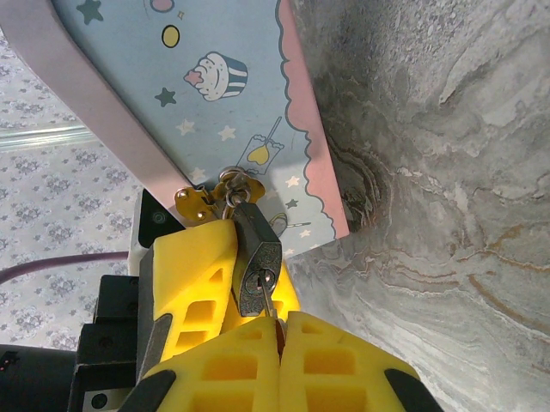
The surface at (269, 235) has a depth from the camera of 11 centimetres.
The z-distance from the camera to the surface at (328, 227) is 17 centimetres.
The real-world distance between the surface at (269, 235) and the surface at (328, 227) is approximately 7 centimetres.
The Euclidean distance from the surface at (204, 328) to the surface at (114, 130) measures 8 centimetres.
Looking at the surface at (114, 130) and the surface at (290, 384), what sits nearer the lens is the surface at (290, 384).
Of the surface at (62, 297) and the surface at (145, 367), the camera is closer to the surface at (145, 367).
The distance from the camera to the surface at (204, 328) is 12 centimetres.
